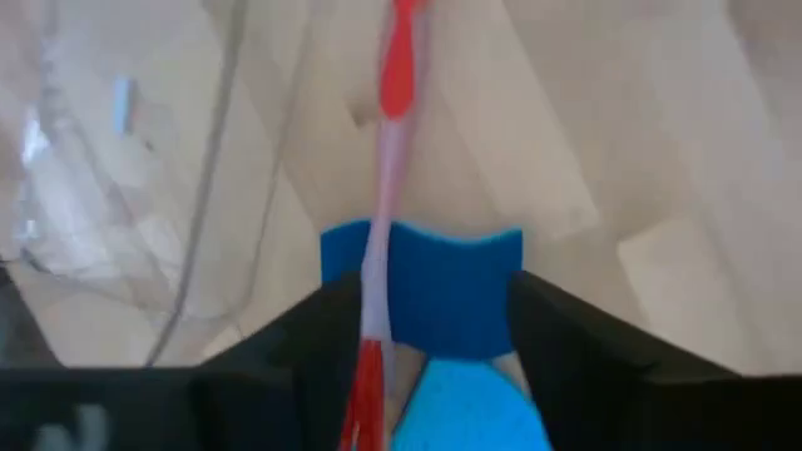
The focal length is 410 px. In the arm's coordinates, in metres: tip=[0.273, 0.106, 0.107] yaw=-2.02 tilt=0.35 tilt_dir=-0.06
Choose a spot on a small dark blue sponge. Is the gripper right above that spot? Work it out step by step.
Small dark blue sponge: at (446, 295)
Spot straight below the gripper: (446, 254)
Gap right in the image ~ 0.000 m
Gap up in the image ~ -0.021 m
Image right, in the arm's axes = (cos(yaw), sin(yaw)) = (cos(-2.02), sin(-2.02)) = (-0.434, -0.901)
Image up, in the arm's axes = (-sin(yaw), cos(yaw)) = (0.901, -0.434)
Move = gap right * image right + gap up * image up = 0.000 * (-0.434, -0.901) + (-0.021) * (0.901, -0.434) = (-0.019, 0.009) m
Target = tip + move = (0.273, 0.106) + (-0.019, 0.009) = (0.254, 0.115) m
Distance to move = sqrt((-0.019)**2 + 0.009**2) = 0.021 m
Lined up (within 0.02 m)? 0.021 >= 0.02, so no
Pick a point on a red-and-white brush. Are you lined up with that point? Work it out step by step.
Red-and-white brush: at (381, 251)
Spot straight below the gripper: (446, 254)
Gap right in the image ~ -0.033 m
Gap up in the image ~ 0.001 m
Image right, in the arm's axes = (cos(yaw), sin(yaw)) = (cos(-2.02), sin(-2.02)) = (-0.434, -0.901)
Image up, in the arm's axes = (-sin(yaw), cos(yaw)) = (0.901, -0.434)
Move = gap right * image right + gap up * image up = -0.033 * (-0.434, -0.901) + 0.001 * (0.901, -0.434) = (0.015, 0.029) m
Target = tip + move = (0.273, 0.106) + (0.015, 0.029) = (0.288, 0.135) m
Distance to move = sqrt(0.015**2 + 0.029**2) = 0.033 m
Lined up (within 0.02 m)? 0.033 >= 0.02, so no
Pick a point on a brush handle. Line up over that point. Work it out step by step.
Brush handle: at (374, 312)
Spot straight below the gripper: (446, 254)
Gap right in the image ~ -0.036 m
Gap up in the image ~ -0.029 m
Image right, in the arm's axes = (cos(yaw), sin(yaw)) = (cos(-2.02), sin(-2.02)) = (-0.434, -0.901)
Image up, in the arm's axes = (-sin(yaw), cos(yaw)) = (0.901, -0.434)
Move = gap right * image right + gap up * image up = -0.036 * (-0.434, -0.901) + (-0.029) * (0.901, -0.434) = (-0.011, 0.045) m
Target = tip + move = (0.273, 0.106) + (-0.011, 0.045) = (0.262, 0.151) m
Distance to move = sqrt((-0.011)**2 + 0.045**2) = 0.046 m
Lined up before moving (within 0.02 m)? 0.046 >= 0.02, so no
